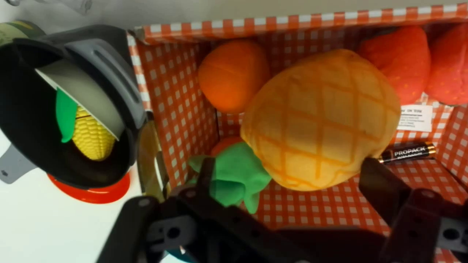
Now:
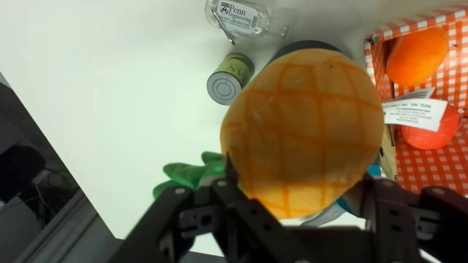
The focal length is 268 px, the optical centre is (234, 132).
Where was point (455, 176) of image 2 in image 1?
hidden
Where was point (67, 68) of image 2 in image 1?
out of view
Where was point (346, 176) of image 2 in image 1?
moved
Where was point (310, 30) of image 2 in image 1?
[126, 17]
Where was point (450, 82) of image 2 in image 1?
hidden
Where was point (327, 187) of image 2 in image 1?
moved
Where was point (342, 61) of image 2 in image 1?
moved
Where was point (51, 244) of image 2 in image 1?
out of view
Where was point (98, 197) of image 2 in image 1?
out of view
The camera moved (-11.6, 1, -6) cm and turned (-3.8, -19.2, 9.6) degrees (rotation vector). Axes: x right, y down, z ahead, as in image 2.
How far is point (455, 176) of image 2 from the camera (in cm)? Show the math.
Same point in image 1: hidden, so can't triangulate
Estimated depth ≈ 27.0 cm
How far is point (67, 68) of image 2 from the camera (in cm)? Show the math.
Same point in image 1: out of view, so can't triangulate
Estimated depth ≈ 44.0 cm
